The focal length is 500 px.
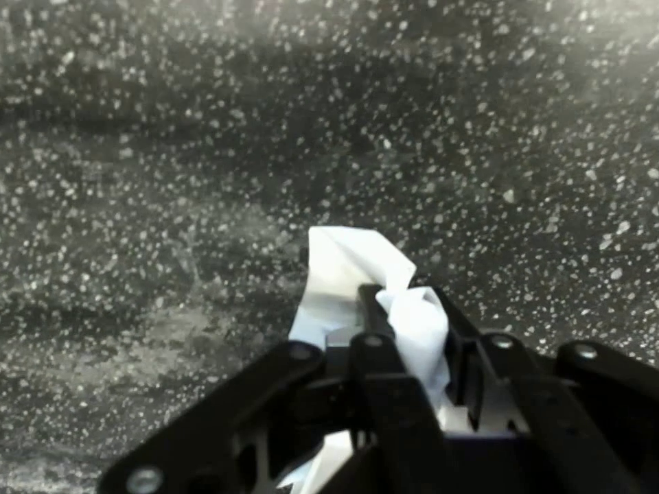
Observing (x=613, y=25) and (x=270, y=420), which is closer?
(x=270, y=420)

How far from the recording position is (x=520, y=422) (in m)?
0.104

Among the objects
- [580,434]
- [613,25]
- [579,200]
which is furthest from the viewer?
[579,200]

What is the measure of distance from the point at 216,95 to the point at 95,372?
0.118 m

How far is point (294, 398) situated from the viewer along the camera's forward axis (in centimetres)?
11.4

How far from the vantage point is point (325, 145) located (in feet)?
0.514

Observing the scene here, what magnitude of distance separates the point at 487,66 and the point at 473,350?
82 mm

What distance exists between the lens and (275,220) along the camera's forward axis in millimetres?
167

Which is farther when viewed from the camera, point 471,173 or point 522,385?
point 471,173

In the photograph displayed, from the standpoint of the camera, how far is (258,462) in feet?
0.359

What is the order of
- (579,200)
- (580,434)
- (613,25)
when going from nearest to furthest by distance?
(580,434), (613,25), (579,200)

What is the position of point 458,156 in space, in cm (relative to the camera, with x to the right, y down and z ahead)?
(4.0, -2.8, 15.8)

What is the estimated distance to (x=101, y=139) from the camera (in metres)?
0.156

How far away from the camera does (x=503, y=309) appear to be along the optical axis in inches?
7.11

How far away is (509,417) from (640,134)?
3.94 inches

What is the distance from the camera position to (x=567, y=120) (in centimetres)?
15.4

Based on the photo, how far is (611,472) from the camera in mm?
77

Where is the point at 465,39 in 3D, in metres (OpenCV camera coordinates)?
(0.039, -0.059, 0.145)

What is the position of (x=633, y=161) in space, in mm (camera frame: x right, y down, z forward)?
(94, -26, 159)

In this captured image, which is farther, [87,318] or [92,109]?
[87,318]

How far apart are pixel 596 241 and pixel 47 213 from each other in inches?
7.21

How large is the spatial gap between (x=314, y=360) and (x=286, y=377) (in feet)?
0.037

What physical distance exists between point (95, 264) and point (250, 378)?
0.094 metres
